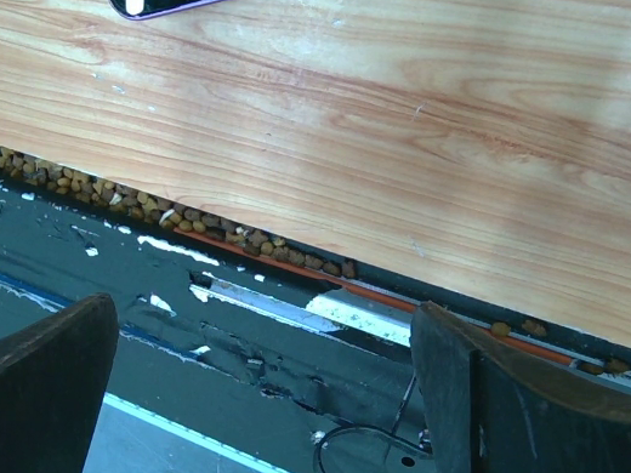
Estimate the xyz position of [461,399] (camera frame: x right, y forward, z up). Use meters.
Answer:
(0.029, 0.105, -0.033)

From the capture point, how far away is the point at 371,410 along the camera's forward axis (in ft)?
0.797

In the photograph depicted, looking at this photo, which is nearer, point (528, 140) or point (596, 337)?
point (528, 140)

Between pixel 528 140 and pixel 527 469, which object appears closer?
pixel 527 469

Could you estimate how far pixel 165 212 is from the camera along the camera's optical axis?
0.824ft

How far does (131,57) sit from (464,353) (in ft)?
0.554

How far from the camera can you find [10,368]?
0.088 metres

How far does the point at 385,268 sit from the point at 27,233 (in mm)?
191

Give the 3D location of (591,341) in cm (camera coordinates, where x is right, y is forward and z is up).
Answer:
(10.5, 20.3, -4.0)

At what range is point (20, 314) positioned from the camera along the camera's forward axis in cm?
29.5

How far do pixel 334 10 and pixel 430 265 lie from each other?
0.318 ft

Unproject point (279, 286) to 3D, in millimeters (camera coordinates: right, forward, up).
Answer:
(-16, 230, -22)

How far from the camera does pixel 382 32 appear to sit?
0.555 feet

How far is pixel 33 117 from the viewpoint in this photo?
0.230m

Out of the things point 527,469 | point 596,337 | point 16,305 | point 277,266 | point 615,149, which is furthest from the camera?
point 16,305

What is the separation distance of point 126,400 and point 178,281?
10.2 centimetres

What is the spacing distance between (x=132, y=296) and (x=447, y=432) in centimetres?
19.1

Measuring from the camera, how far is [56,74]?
21.6 centimetres

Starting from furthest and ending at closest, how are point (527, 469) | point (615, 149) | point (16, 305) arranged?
1. point (16, 305)
2. point (615, 149)
3. point (527, 469)

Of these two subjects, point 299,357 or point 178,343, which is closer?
point 299,357

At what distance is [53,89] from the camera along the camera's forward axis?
219mm

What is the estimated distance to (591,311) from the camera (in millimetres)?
189

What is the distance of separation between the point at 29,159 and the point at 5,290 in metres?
0.082
